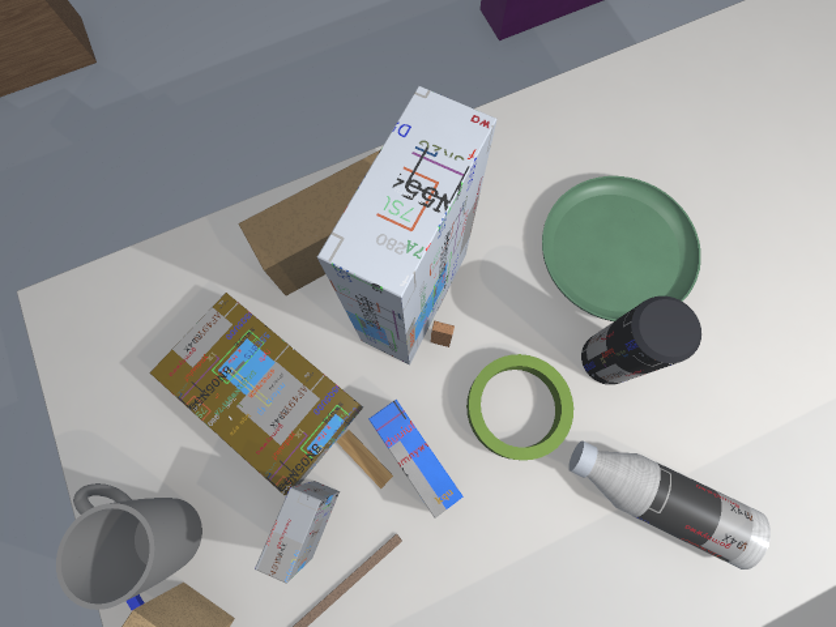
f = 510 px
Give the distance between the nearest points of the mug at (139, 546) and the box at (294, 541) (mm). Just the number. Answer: 76
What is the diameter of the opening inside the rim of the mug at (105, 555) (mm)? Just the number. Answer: 65
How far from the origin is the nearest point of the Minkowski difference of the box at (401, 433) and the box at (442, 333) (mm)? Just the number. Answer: 69
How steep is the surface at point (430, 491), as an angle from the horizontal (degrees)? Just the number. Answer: 0
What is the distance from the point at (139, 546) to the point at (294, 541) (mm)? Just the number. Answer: 190
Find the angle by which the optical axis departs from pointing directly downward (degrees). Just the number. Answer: 15
